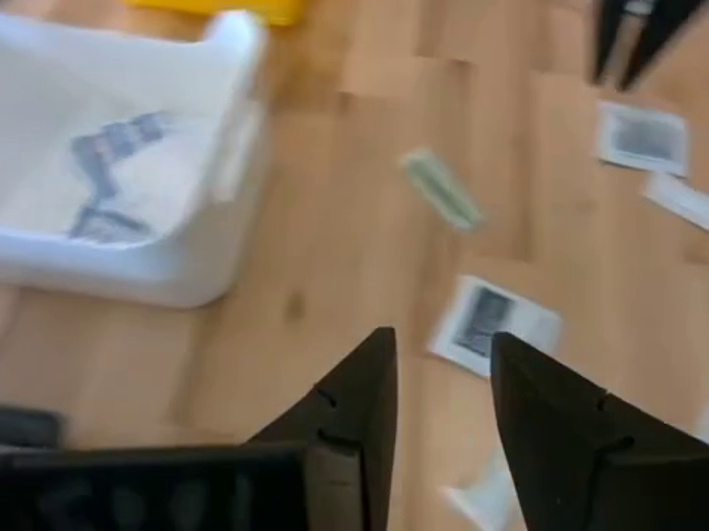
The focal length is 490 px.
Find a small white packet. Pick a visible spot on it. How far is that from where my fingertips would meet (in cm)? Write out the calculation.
Where the fingertips would meet: pixel (450, 351), depth ≈ 11.0 cm
Small white packet: pixel (642, 134), depth ≈ 32.0 cm
Ahead = object depth - fingertip depth = 32.0 - 11.0 = 21.0 cm
Right of the fingertips ≈ 14.8 cm
Down from the fingertips ≈ -10.7 cm
Distance = √(ahead² + right² + down²) = √(21.0² + 14.8² + (-10.7)²) = 27.8 cm
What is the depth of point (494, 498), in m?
0.219
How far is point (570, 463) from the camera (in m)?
0.068
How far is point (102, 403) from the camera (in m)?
0.228
